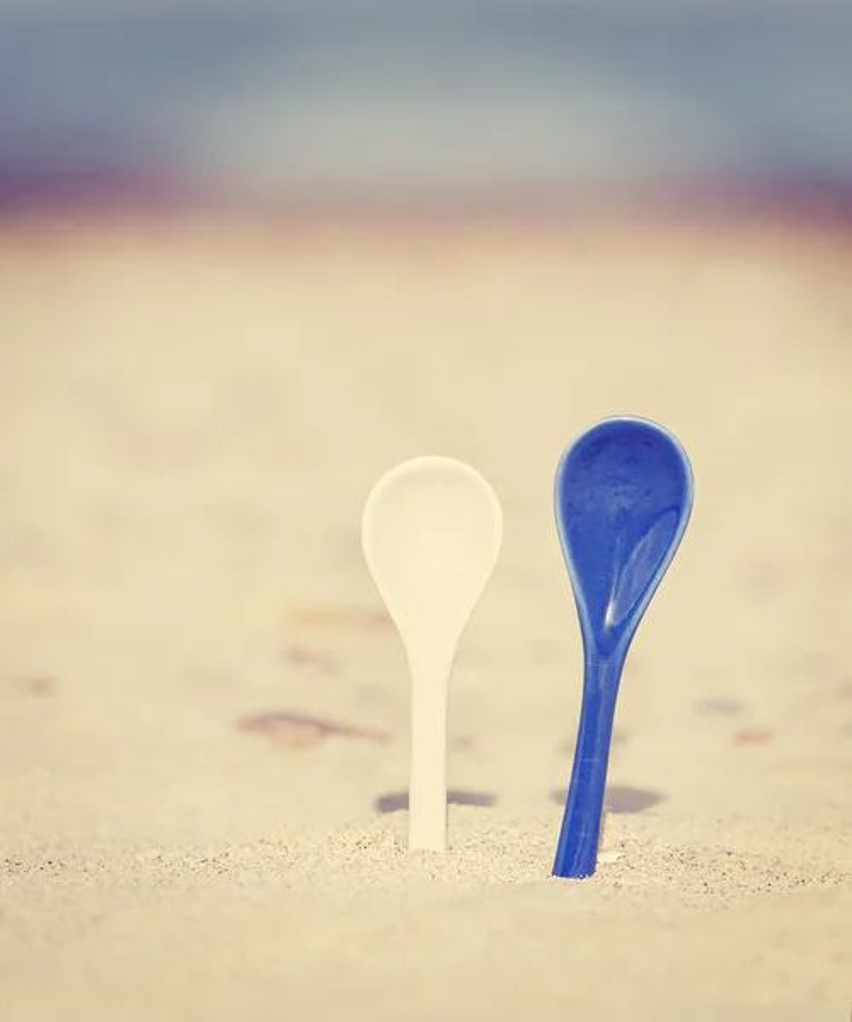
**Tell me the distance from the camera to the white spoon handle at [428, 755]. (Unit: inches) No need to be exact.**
19 inches

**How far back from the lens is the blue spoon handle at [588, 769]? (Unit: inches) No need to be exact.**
19 inches

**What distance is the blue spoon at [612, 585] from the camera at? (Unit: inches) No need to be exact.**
19 inches

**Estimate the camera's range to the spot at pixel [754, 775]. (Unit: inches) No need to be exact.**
23 inches

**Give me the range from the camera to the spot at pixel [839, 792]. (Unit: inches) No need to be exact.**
22 inches

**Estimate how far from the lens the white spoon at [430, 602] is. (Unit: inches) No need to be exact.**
19 inches

